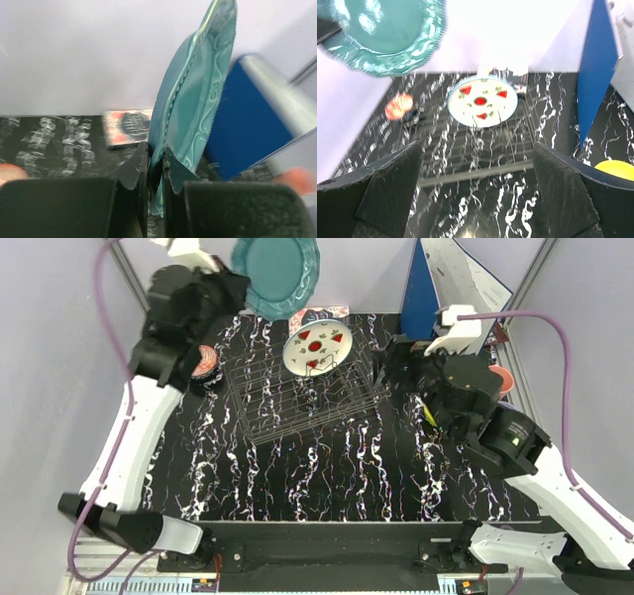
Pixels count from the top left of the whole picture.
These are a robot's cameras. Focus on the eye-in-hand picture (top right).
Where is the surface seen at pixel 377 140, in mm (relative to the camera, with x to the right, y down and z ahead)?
(-394, 74, 757)

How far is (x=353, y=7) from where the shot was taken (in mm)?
291

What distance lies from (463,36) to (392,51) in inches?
16.37

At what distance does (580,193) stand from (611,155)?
53.4 centimetres

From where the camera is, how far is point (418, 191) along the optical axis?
23.24 inches

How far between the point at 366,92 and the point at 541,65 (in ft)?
2.42

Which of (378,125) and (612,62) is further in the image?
(378,125)

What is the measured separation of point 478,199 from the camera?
20.97 inches

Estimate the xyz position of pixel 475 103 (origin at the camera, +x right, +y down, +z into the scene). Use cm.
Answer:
(-0.7, -5.3, 57.9)

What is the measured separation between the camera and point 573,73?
2.266 ft

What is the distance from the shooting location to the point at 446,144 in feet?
2.17

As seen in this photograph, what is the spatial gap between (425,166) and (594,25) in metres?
0.61

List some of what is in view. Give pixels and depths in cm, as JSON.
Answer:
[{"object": "yellow-green bowl", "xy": [616, 171], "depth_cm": 44.4}]

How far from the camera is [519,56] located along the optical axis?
701 mm

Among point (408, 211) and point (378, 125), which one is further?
point (378, 125)

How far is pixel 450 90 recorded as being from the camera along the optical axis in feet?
2.65

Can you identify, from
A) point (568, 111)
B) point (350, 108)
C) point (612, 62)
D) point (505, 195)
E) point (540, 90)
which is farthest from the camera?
point (350, 108)

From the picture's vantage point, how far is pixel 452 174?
1.945ft
